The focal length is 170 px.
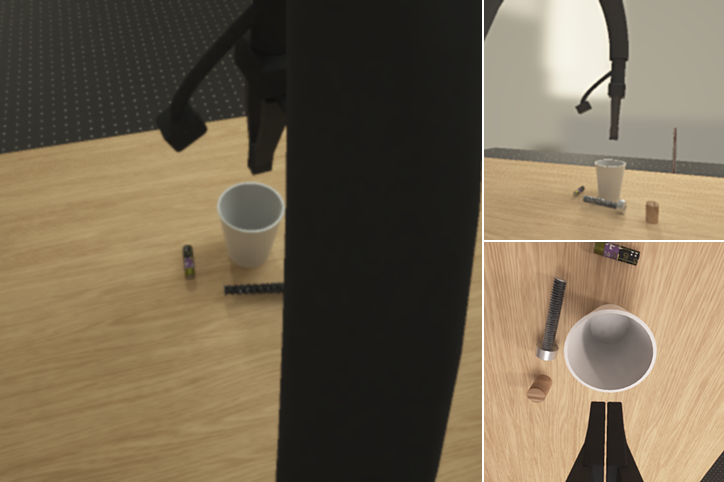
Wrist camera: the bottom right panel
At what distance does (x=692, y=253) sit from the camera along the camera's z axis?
7.57 inches

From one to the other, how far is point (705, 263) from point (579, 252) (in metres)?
0.148

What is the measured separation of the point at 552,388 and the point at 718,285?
11.24 inches

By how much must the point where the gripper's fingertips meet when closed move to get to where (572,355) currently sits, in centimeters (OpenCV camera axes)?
(-3.3, -3.9, 6.5)

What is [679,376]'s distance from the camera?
0.275 m

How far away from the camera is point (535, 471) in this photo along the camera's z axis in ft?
1.379

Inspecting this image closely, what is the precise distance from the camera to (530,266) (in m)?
0.204

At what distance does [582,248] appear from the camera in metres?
0.194

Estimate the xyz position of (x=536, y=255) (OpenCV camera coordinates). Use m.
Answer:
(-0.079, -0.123, 0.198)

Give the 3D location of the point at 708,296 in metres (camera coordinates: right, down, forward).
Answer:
(0.135, -0.084, 0.214)

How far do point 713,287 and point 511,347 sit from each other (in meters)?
0.289

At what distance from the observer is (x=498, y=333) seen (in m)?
0.247

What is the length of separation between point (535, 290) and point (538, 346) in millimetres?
71

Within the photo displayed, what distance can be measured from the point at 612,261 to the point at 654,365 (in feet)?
0.518

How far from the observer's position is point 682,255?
0.193 meters

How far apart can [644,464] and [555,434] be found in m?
0.223

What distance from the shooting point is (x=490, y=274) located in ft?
0.687

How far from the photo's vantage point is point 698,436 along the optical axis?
34.6 cm

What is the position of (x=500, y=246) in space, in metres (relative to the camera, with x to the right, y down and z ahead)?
(-0.118, -0.132, 0.195)
